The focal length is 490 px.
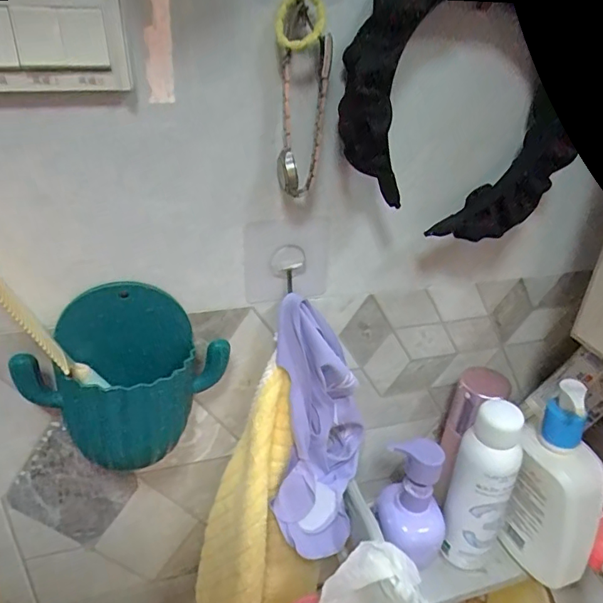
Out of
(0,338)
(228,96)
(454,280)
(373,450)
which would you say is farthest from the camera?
(373,450)

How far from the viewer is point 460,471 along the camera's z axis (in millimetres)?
425

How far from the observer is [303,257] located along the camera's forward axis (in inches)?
14.27

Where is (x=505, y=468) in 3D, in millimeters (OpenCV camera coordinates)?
(165, 135, 397)

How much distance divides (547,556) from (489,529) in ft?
0.176

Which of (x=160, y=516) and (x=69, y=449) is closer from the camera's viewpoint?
(x=69, y=449)

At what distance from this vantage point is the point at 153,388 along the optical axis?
32.1cm

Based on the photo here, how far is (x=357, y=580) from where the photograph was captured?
0.377m

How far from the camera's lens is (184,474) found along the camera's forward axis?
16.92 inches

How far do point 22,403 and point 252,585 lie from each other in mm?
229

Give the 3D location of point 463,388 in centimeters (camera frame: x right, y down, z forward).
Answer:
(14.3, 7.7, 43.4)

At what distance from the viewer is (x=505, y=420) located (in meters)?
0.387

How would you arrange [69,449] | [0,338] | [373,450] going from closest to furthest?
[0,338] → [69,449] → [373,450]

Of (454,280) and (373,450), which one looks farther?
(373,450)

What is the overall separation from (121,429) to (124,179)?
168mm

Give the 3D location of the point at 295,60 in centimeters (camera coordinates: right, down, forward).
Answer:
(-0.4, -14.3, 29.0)

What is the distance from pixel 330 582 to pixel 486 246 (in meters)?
0.297

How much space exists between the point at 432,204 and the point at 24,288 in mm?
286

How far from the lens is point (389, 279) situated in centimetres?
39.5

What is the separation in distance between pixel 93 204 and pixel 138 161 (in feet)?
0.132

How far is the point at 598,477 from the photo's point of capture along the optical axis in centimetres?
40.6

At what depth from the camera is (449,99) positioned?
0.323 m
